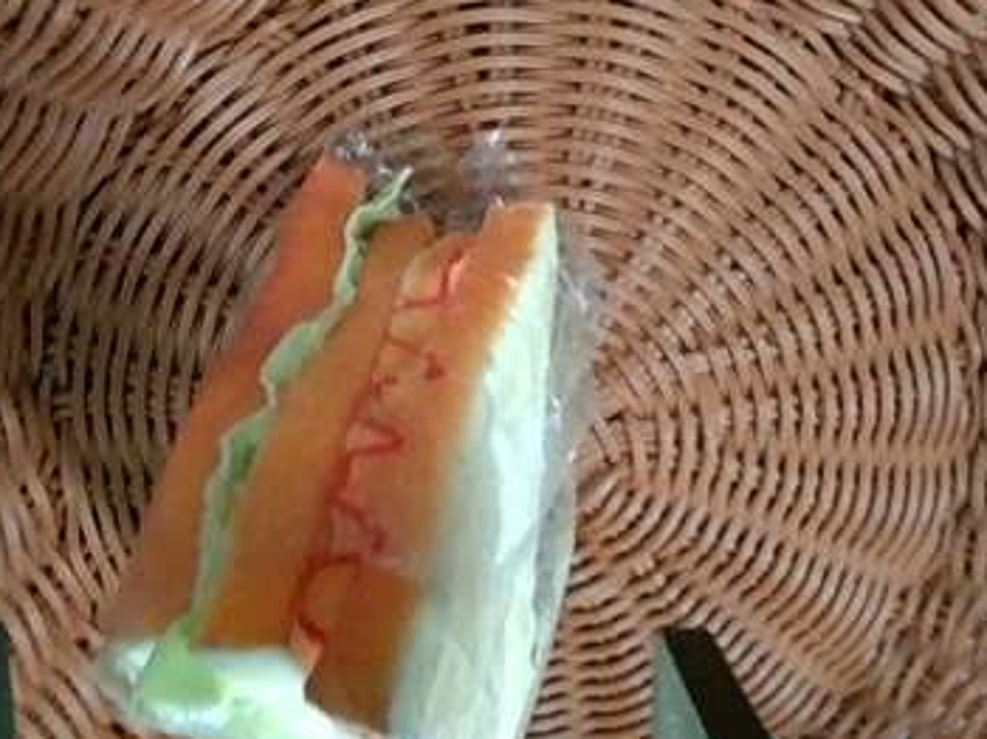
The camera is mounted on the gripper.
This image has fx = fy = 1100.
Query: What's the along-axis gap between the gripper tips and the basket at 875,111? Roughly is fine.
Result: roughly 9cm
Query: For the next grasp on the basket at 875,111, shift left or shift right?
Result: right
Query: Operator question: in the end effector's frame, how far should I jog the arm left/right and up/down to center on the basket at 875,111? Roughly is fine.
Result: right by 11cm and up by 8cm
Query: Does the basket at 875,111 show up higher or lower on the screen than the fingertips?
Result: higher
